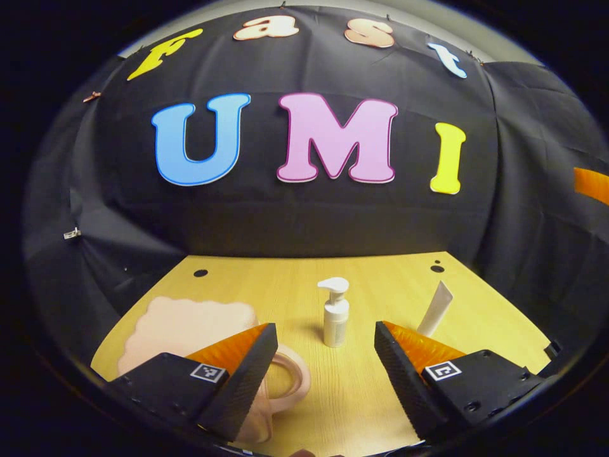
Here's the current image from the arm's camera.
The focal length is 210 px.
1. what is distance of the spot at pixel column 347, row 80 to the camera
approximately 46.3 cm
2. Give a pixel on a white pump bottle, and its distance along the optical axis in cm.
column 335, row 314, 32.0 cm
